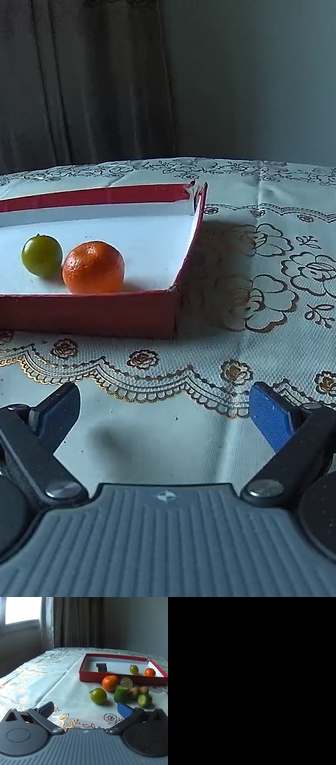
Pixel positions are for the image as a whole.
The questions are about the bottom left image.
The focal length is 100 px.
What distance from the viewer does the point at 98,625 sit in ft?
3.866

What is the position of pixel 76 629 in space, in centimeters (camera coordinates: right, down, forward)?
(-7.6, -51.5, 86.8)

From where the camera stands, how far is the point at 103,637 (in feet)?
4.306

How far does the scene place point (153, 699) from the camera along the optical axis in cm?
20.4

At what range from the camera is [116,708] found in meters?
0.190

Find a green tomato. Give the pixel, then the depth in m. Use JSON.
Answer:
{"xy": [133, 669], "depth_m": 0.311}

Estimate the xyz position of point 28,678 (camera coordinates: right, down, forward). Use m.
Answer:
(-0.197, -0.007, 0.304)

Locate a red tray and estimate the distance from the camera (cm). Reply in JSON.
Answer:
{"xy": [112, 666], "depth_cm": 37.9}

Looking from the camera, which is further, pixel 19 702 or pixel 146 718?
pixel 19 702

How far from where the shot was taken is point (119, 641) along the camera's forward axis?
120.2cm

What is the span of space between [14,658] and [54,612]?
52.1 centimetres

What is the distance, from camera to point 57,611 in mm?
635

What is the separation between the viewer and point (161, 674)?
0.942ft

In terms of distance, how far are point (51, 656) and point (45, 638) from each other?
35.5 centimetres

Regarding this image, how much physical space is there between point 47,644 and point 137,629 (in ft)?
3.573

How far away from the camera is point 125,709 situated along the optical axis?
0.110m

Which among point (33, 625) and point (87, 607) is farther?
point (87, 607)

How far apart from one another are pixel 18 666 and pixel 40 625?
1.381ft

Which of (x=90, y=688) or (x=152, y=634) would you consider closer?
(x=90, y=688)
